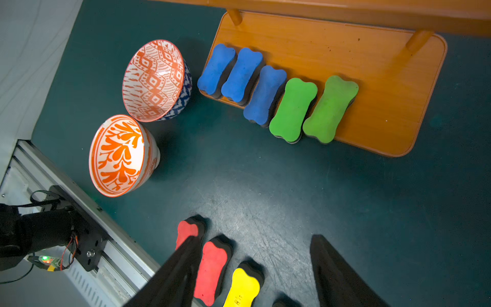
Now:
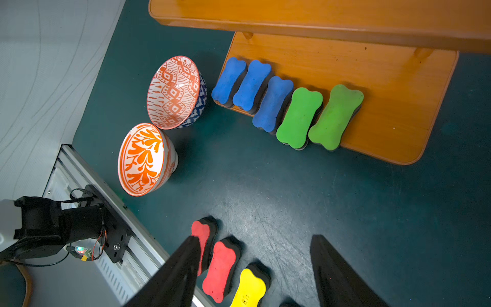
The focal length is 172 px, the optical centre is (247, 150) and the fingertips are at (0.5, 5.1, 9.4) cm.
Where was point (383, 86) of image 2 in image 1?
[376, 79]
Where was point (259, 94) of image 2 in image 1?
[250, 84]
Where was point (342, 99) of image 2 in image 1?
[337, 90]
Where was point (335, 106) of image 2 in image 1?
[330, 97]
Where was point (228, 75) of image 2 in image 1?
[216, 63]
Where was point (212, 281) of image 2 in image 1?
[202, 283]
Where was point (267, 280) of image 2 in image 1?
[260, 278]
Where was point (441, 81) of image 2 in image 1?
[430, 74]
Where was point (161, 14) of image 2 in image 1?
out of view
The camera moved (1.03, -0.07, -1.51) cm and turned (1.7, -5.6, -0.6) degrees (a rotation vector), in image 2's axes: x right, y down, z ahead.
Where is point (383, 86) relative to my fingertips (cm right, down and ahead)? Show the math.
Match in image 1: (376, 79)
Lens distortion: small
Corrected for the turn = (376, 79) rotated by (-1.7, 5.6, 0.6) degrees = (403, 81)
Parallax in x = 403 - 383 = 20 px
Pixels from centre = 403 - 247 = 156 px
Depth = (focal length · move right - pixels from centre · move ahead) / parallax = (172 · 1.03 - 156 · (-1.51)) / 20 = (177.16 - (-235.56)) / 20 = 412.72 / 20 = 20.6 cm
Right of the camera ≈ 16.3 cm
Down from the camera ≈ -7.1 cm
Offset = (right, down, depth) - fingertips = (16.3, -7.1, 20.6) - (0.5, 5.1, 9.4) = (15.8, -12.2, 11.2) cm
Is that point where the fingertips would close? no
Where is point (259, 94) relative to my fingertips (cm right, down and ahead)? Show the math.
Match in image 1: (250, 84)
Lens distortion: small
Corrected for the turn = (250, 84) rotated by (-1.7, 5.6, 0.6) degrees = (267, 89)
Parallax in x = 267 - 259 = 8 px, too small to triangulate
Depth ≈ 25.6 cm
Right of the camera ≈ 1.8 cm
Down from the camera ≈ -7.8 cm
Offset = (right, down, depth) - fingertips = (1.8, -7.8, 25.6) - (0.5, 5.1, 9.4) = (1.3, -12.9, 16.2) cm
Is that point where the fingertips would close? no
